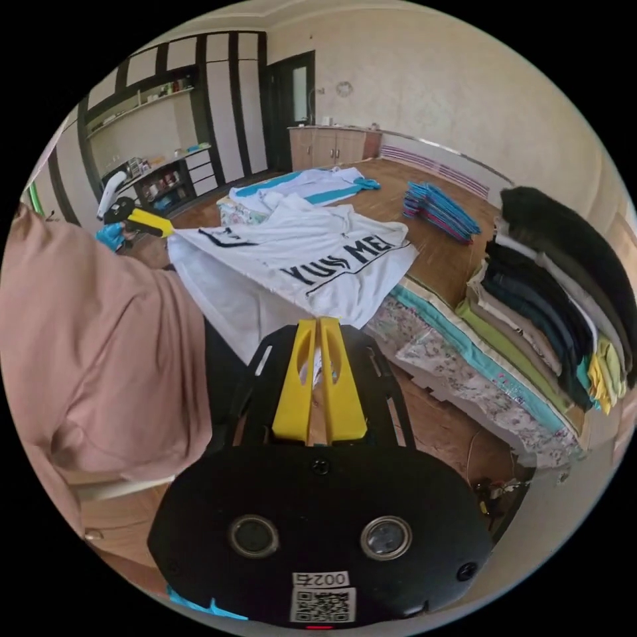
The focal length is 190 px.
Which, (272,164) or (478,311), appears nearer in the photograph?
(478,311)

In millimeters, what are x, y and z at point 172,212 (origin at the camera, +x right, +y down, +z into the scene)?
(-2924, -2147, 2571)

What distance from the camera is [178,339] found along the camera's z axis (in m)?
0.265

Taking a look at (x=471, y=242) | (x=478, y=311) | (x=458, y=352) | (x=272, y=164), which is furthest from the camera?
(x=272, y=164)

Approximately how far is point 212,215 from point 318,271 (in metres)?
3.113

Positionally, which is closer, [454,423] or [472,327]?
[472,327]

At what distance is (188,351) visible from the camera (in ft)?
0.883

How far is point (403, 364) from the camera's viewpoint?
3.420ft

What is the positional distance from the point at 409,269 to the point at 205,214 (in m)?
3.434

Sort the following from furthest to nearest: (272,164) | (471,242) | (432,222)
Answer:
(272,164) → (432,222) → (471,242)

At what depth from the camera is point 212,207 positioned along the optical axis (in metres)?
2.682

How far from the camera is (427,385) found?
3.325 feet

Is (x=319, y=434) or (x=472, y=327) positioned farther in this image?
(x=319, y=434)

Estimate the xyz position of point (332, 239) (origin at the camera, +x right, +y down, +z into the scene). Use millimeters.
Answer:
(47, -317, 685)

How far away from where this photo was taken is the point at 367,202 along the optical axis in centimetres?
97.4

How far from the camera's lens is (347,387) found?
7.5 centimetres

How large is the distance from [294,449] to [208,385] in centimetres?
30.1

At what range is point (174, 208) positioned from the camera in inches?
101.36

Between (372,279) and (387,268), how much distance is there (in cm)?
8.4

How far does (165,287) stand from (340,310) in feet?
1.342

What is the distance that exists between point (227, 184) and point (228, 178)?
139 millimetres

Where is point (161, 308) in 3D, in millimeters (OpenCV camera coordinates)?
(-292, -22, 264)

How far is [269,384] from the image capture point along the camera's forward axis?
0.074 meters
